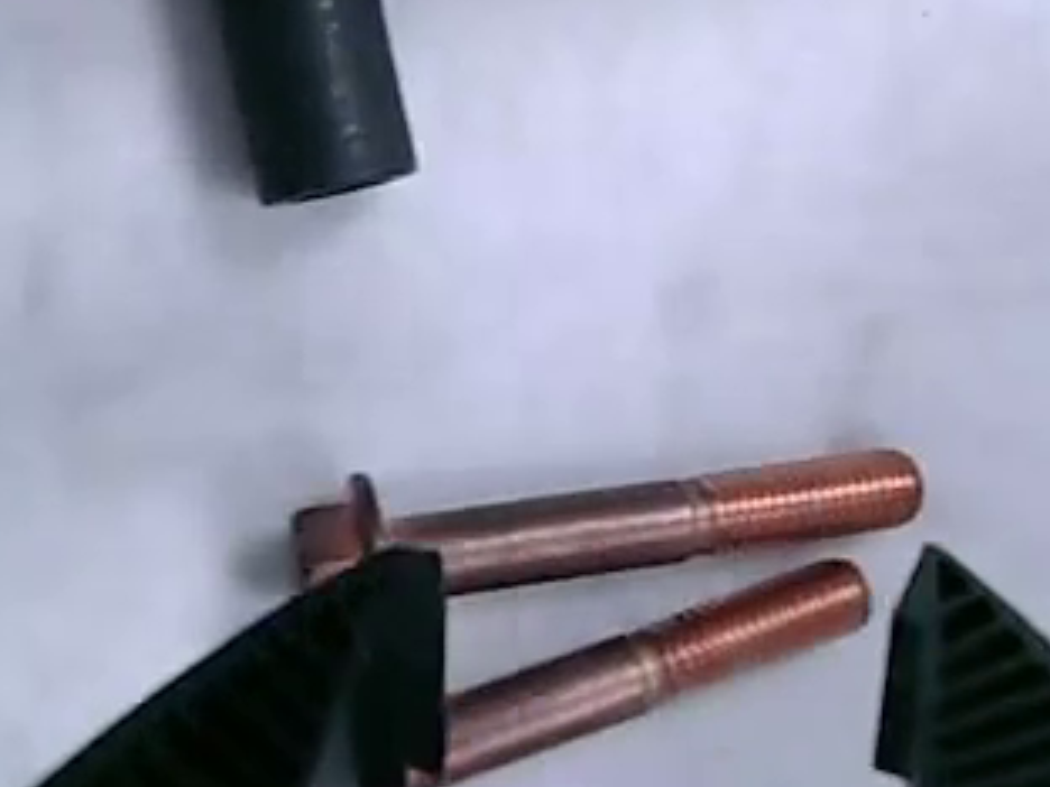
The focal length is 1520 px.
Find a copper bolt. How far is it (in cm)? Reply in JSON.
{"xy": [657, 522], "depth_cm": 17.2}
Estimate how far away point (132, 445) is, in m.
0.167
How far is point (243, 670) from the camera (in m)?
0.115
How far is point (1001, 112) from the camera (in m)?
0.181
